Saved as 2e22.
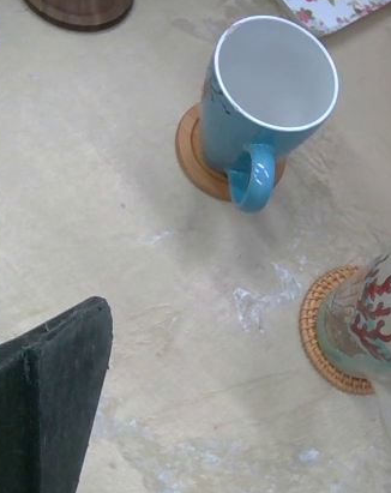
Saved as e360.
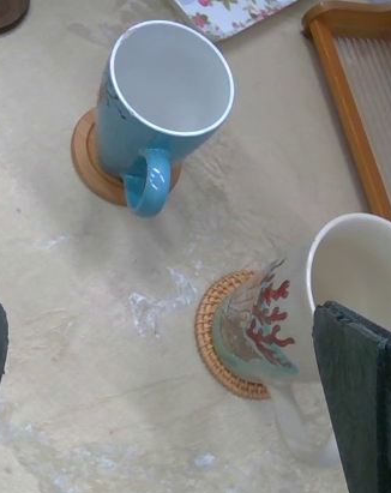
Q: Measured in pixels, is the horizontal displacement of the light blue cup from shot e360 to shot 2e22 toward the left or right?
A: right
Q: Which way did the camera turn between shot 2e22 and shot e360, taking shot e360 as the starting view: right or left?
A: left
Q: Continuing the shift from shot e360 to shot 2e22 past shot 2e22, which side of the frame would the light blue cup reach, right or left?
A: right
